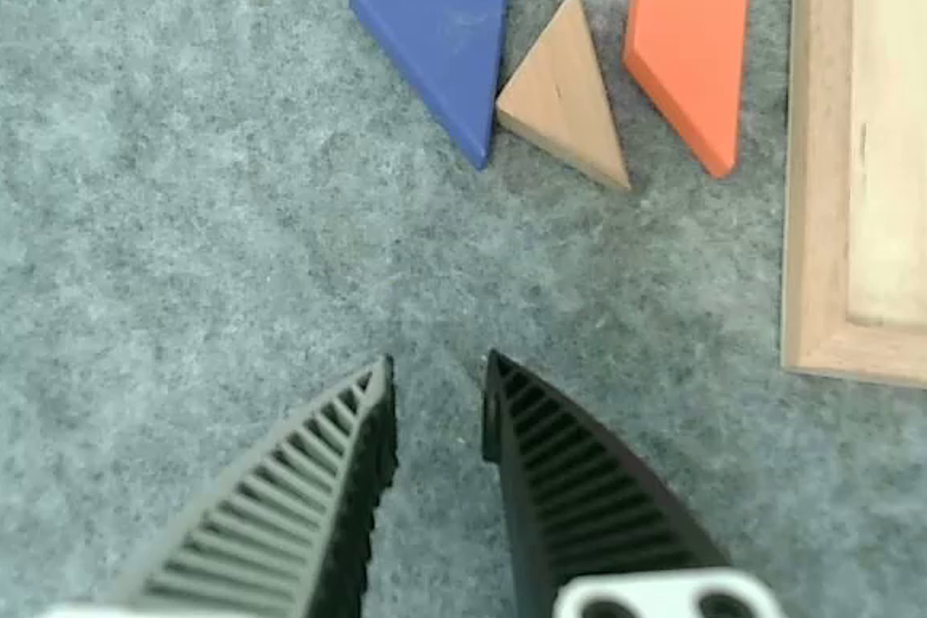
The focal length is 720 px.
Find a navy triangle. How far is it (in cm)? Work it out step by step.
Location: (445, 16)
Endpoints: (358, 20), (503, 38)
Span in pixels = sqrt((503 - 358)**2 + (38 - 20)**2) = 146 px
Real span ~ 3.2 cm
Depth = focal length * real span / span in pixels = 720 * 3.2 / 146 = 15.8 cm
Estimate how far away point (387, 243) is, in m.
0.156
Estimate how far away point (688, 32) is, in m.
0.156
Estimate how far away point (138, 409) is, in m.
0.147
